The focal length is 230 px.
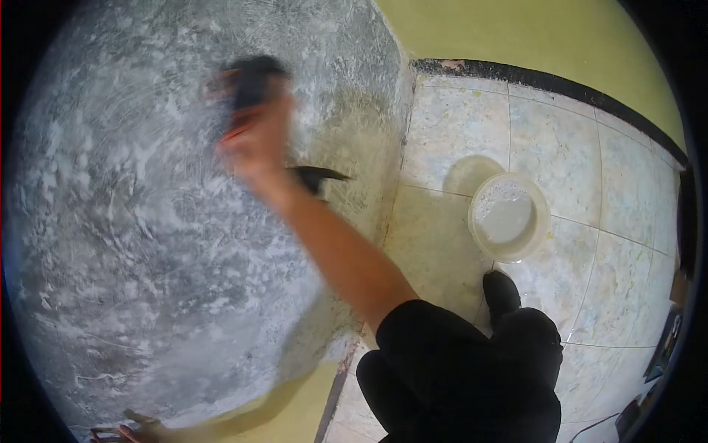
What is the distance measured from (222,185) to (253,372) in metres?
0.371

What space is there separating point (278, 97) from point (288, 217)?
0.167 m

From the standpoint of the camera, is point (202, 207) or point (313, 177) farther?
point (313, 177)

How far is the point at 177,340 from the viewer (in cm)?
22.0

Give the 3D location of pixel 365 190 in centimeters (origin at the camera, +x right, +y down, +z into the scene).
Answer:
(4.3, -8.3, 58.3)

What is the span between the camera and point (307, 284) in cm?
45.8

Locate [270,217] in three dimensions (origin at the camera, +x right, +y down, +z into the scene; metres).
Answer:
(-0.123, -0.007, 0.340)

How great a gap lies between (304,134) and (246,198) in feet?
0.480

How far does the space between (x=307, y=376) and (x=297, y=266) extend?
0.396m

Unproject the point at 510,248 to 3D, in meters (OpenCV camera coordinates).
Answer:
(0.413, 0.068, 0.471)

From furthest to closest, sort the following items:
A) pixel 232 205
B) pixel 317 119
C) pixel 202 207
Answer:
pixel 317 119
pixel 232 205
pixel 202 207

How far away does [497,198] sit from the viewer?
489mm

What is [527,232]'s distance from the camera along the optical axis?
45.2 centimetres

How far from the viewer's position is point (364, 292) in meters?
0.293

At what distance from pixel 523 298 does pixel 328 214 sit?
65.2 cm

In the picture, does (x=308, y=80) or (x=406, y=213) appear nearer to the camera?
(x=308, y=80)

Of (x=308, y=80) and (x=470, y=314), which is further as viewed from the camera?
(x=470, y=314)

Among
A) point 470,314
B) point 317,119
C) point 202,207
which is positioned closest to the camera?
point 202,207

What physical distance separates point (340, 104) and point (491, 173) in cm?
51.1

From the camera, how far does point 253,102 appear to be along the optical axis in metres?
0.222

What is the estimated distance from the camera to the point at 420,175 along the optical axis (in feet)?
2.346

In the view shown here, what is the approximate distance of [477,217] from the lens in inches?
20.26

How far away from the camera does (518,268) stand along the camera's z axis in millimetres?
543
